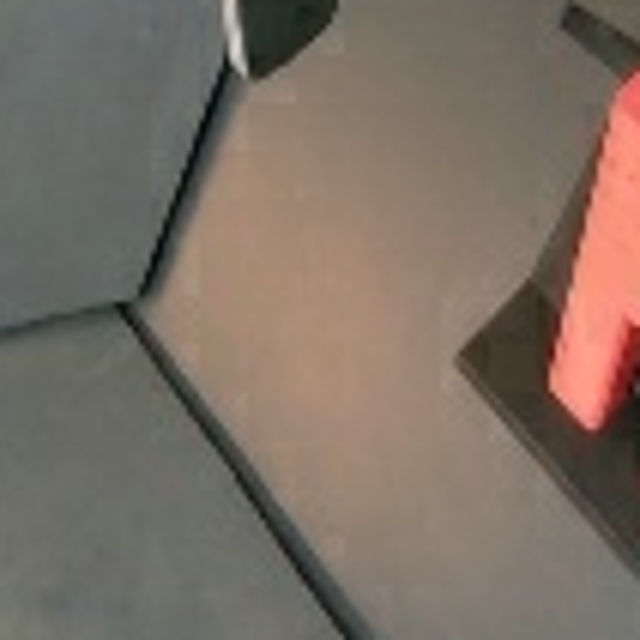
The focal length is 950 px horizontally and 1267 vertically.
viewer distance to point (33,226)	479 millimeters
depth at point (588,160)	342 millimeters
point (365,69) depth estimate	409 millimeters
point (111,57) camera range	450 millimeters
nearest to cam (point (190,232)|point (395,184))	point (395,184)
